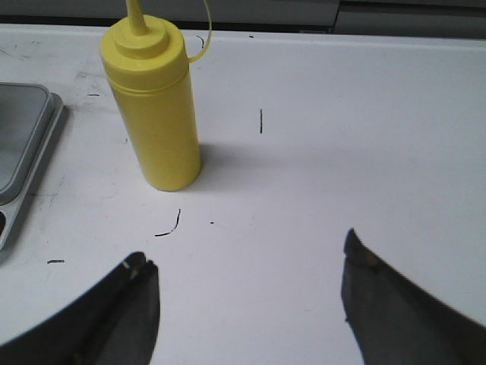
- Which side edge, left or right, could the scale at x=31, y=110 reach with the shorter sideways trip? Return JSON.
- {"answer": "left"}
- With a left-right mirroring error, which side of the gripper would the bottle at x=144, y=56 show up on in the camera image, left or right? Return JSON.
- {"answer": "right"}
